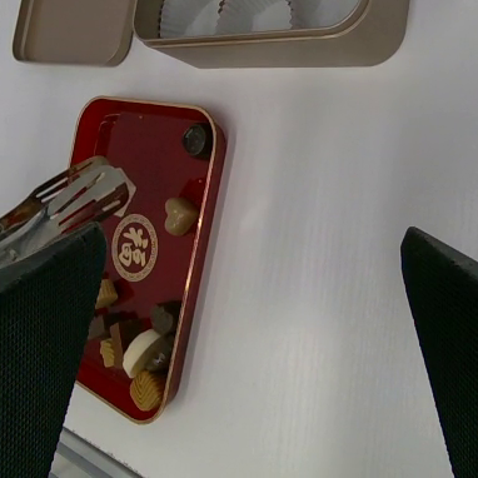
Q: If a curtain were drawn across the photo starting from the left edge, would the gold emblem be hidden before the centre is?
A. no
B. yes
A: B. yes
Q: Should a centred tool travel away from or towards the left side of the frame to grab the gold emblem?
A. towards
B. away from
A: A. towards
